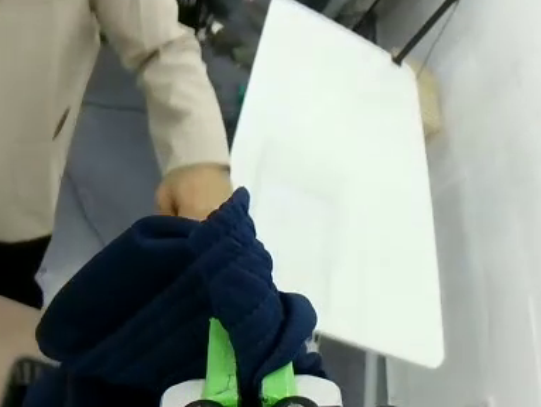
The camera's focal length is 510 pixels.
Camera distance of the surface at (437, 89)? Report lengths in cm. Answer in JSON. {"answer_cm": 265.3}
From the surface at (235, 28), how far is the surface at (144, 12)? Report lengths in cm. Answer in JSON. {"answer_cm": 240.9}
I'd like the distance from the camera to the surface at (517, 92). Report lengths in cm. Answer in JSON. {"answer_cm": 196.4}
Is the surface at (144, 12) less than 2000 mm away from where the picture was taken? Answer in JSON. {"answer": true}
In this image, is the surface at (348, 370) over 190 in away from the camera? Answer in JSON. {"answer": false}
